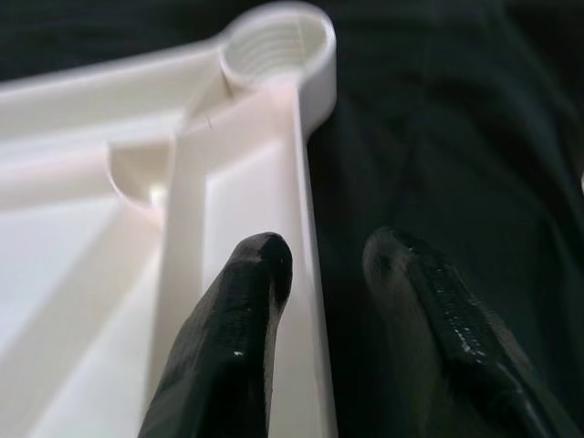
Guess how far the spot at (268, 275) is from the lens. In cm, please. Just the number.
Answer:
7.6
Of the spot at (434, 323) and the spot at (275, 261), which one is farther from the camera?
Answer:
spot at (275, 261)
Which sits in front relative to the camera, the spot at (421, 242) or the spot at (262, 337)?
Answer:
spot at (262, 337)
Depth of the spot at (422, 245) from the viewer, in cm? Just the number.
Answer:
8.1
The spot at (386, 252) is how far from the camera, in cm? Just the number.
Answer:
8.5
